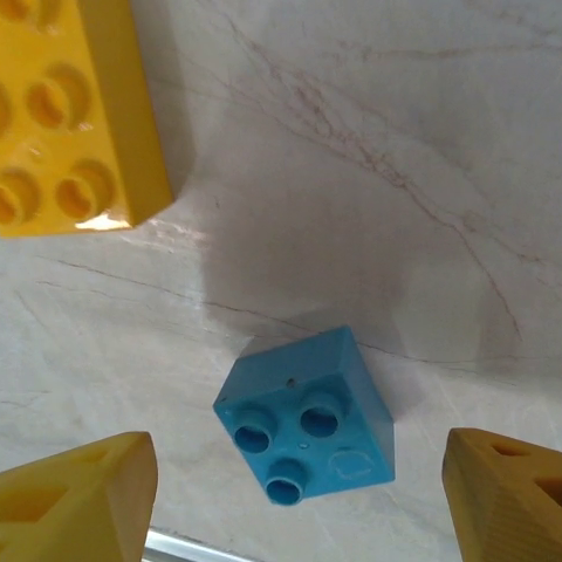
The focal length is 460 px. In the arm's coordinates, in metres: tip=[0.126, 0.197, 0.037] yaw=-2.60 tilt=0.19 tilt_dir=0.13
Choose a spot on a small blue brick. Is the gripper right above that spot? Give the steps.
Small blue brick: at (308, 429)
Going straight down, the gripper lands at: (302, 438)
Error right in the picture ≈ 0.002 m
Error up in the picture ≈ 0.003 m
Picture right, in the arm's axes = (cos(yaw), sin(yaw)) = (cos(-2.60), sin(-2.60)) = (-0.857, -0.516)
Picture up, in the arm's axes = (-sin(yaw), cos(yaw)) = (0.516, -0.857)
Move = error right × picture right + error up × picture up = 0.002 × (-0.857, -0.516) + 0.003 × (0.516, -0.857) = (0.000, -0.004) m
New position = tip + move = (0.126, 0.197) + (0.000, -0.004) = (0.126, 0.193) m
Distance to move = √(0.000² + (-0.004)²) = 0.004 m
Lined up (within 0.02 m)? 0.004 < 0.02, so yes
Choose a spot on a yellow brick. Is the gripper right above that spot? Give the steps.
Yellow brick: at (43, 111)
Going straight down, the gripper lands at: (302, 438)
Error right in the picture ≈ -0.046 m
Error up in the picture ≈ 0.065 m
Picture right, in the arm's axes = (cos(yaw), sin(yaw)) = (cos(-2.60), sin(-2.60)) = (-0.857, -0.516)
Picture up, in the arm's axes = (-sin(yaw), cos(yaw)) = (0.516, -0.857)
Move = error right × picture right + error up × picture up = -0.046 × (-0.857, -0.516) + 0.065 × (0.516, -0.857) = (0.073, -0.032) m
New position = tip + move = (0.126, 0.197) + (0.073, -0.032) = (0.199, 0.165) m
Distance to move = √(0.073² + (-0.032)²) = 0.080 m
Lined up (within 0.02 m)? 0.080 ≥ 0.02, so no
